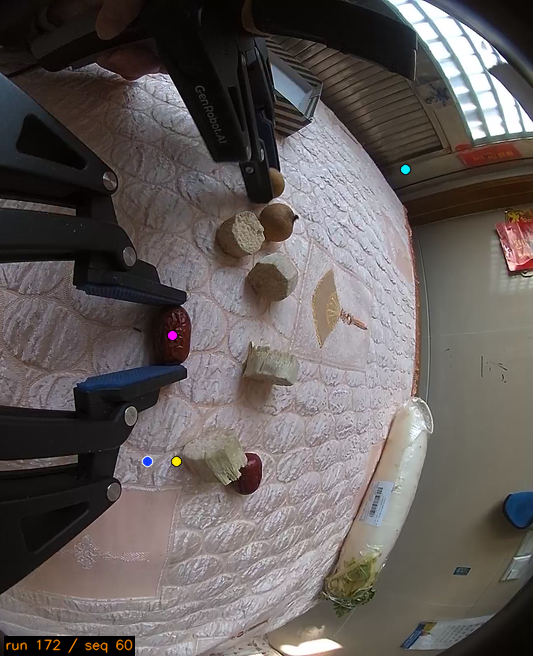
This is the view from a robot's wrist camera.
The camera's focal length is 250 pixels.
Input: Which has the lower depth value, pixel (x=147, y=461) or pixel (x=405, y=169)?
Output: pixel (x=147, y=461)
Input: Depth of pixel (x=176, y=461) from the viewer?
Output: approximately 12.2 cm
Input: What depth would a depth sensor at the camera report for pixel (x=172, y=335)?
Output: approximately 11.6 cm
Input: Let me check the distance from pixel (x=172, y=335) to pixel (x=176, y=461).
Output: approximately 7.0 cm
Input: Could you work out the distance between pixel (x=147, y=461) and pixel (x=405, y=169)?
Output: approximately 82.6 cm
